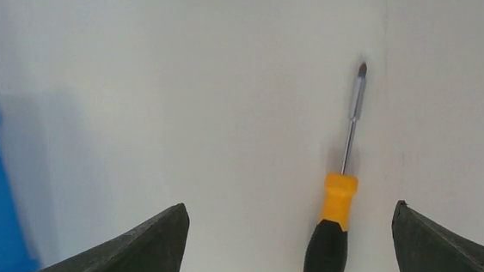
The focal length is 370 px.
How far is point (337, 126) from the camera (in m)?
0.300
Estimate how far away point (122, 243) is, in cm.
10.2
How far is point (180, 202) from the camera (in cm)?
31.5
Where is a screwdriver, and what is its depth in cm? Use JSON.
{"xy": [326, 253], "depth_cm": 28.1}
